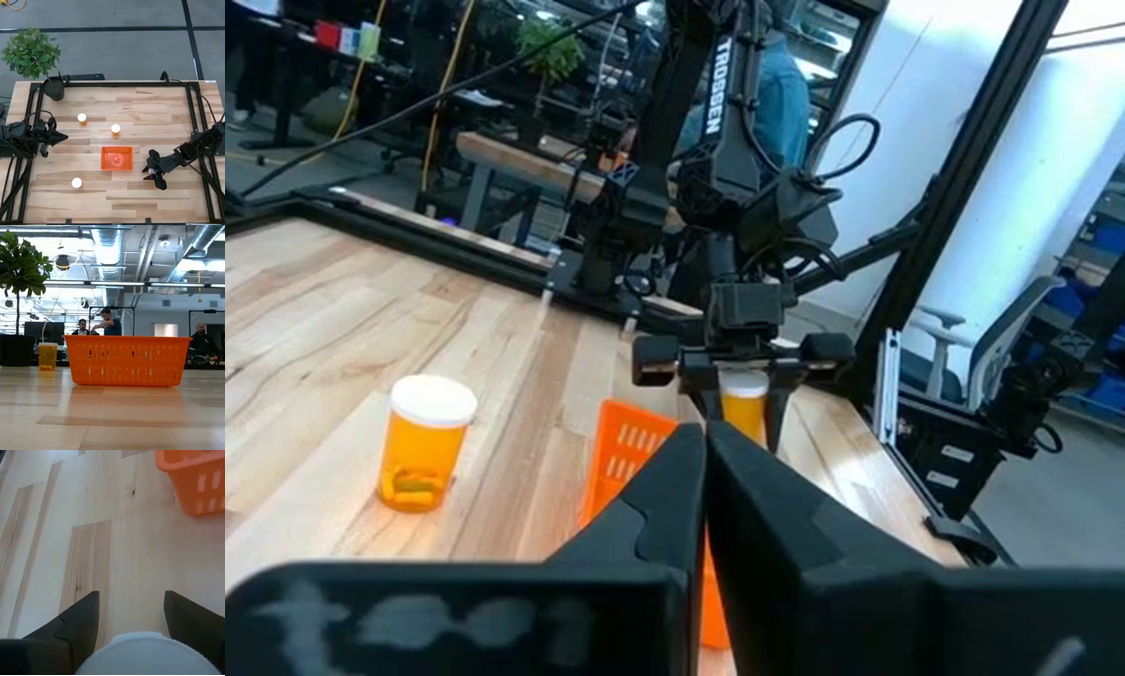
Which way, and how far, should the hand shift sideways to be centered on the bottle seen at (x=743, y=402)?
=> 0.061 m right, roughly.
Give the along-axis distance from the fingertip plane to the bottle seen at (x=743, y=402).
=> 0.359 m in the pointing direction.
